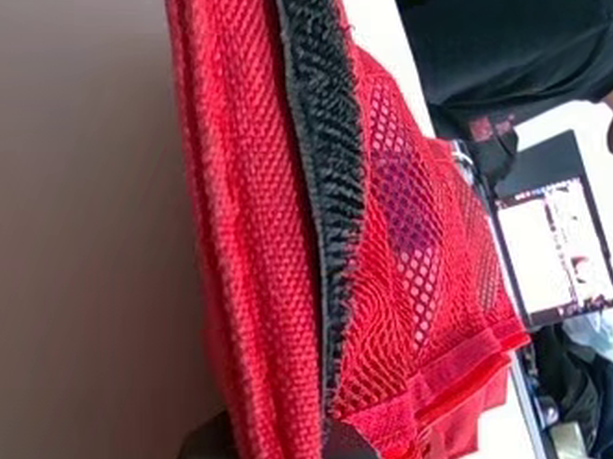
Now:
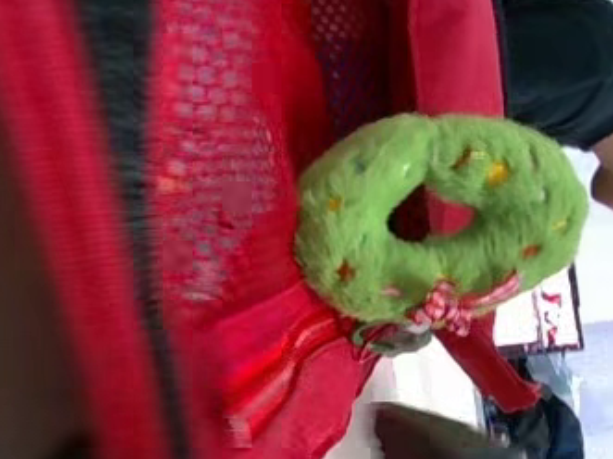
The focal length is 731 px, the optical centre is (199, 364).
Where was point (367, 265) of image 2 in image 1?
out of view
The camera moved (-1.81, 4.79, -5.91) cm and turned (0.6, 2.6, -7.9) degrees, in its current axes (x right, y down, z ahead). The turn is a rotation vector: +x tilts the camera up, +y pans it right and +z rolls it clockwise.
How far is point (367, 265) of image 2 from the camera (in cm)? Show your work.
In image 1: out of view, so can't triangulate
Estimated depth ≈ 16.4 cm
